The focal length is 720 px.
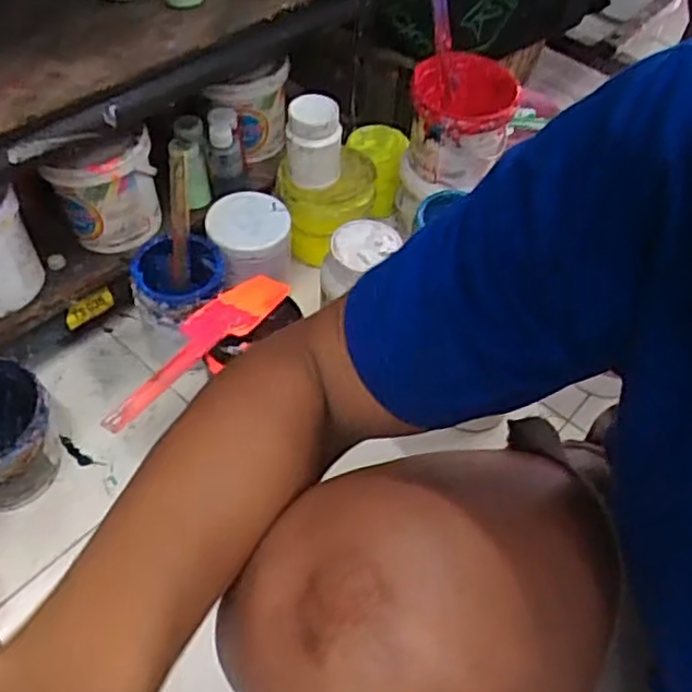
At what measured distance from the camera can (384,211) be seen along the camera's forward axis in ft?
3.47

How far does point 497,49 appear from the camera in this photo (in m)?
1.02

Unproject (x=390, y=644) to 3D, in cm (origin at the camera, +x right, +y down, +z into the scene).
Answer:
(1.6, 10.8, 26.1)

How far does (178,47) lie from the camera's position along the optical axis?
2.390 feet

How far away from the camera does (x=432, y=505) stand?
30.6cm

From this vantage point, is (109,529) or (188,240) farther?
(188,240)

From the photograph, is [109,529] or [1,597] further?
[1,597]

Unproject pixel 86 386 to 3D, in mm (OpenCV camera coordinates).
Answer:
(-313, 49, 873)

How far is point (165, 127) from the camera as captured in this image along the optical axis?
887 millimetres

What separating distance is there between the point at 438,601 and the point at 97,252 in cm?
72.8

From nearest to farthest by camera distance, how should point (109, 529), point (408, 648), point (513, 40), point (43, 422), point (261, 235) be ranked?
point (408, 648) < point (109, 529) < point (43, 422) < point (261, 235) < point (513, 40)

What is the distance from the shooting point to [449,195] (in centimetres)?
92.5

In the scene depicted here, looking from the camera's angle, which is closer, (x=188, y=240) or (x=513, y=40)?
(x=188, y=240)

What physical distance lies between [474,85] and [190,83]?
346 millimetres

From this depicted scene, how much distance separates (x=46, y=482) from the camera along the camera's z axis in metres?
0.78

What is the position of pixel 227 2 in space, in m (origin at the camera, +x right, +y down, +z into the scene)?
(-0.128, -0.372, 0.785)

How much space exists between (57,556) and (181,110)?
533mm

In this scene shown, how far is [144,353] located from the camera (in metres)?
0.91

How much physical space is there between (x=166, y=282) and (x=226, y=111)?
0.750 feet

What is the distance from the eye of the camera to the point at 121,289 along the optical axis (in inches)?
34.19

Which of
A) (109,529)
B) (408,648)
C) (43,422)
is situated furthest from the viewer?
(43,422)

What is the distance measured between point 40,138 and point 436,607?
1.873 ft

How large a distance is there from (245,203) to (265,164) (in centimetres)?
15.8
